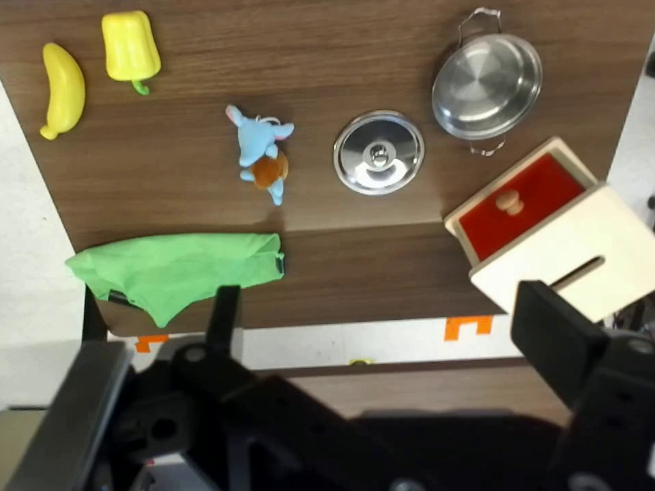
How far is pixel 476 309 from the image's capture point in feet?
2.23

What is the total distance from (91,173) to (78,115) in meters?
0.07

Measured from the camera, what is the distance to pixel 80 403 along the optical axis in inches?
3.65

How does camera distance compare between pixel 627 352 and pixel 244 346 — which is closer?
pixel 627 352

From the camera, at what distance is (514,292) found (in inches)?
19.90

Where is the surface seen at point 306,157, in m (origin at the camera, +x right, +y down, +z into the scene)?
(-0.023, -0.095, 0.540)

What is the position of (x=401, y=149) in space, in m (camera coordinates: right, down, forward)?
(0.077, -0.101, 0.535)

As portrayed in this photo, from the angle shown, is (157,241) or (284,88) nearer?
(284,88)

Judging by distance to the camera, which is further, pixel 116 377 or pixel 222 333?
pixel 222 333

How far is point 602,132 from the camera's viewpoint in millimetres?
533

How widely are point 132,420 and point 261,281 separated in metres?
0.53

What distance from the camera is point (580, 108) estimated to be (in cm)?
51.5

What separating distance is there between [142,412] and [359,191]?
0.47 meters

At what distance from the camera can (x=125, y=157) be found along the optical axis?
53.3 cm

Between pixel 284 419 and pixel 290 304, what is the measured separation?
58.9 cm

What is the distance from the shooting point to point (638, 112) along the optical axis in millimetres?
1254

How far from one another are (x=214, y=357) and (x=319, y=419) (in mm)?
35

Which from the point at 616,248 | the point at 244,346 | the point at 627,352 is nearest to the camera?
the point at 627,352

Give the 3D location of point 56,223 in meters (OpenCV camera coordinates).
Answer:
(-0.774, -0.064, 1.388)

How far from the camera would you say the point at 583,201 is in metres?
0.45

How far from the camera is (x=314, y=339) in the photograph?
5.300 ft

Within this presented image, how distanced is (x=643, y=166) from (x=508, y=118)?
1.06 metres

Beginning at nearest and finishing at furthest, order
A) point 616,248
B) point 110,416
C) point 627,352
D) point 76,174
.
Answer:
1. point 110,416
2. point 627,352
3. point 616,248
4. point 76,174
